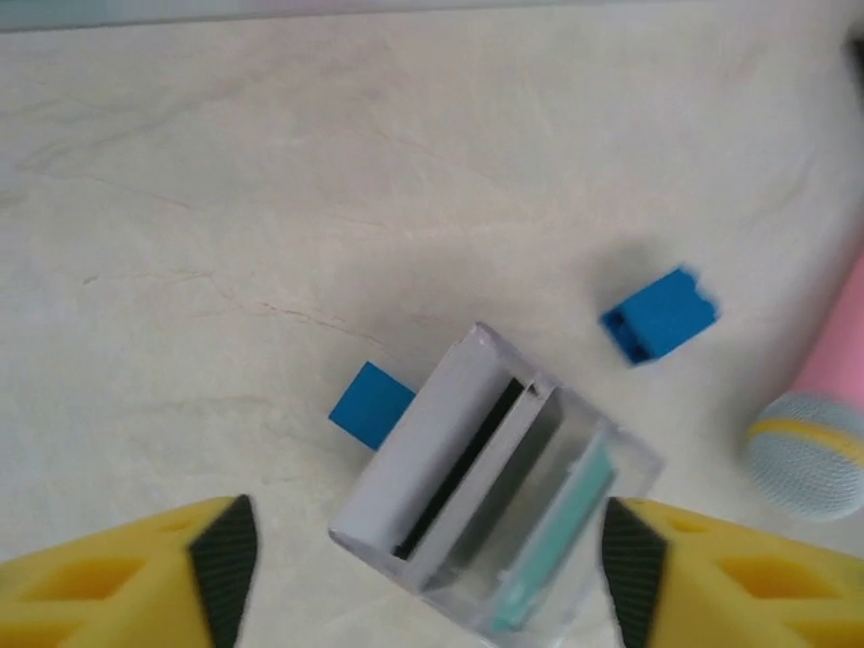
Does a tool sliding straight from the blue block at <370, 408> to the pink toy microphone move toward the image's right edge? Answer in JSON. -> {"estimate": "yes"}
From the camera's view, the space between the pink toy microphone and the blue block at <370, 408> lies on which side of the blue block at <370, 408>, right or left? Answer in JSON. -> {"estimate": "right"}
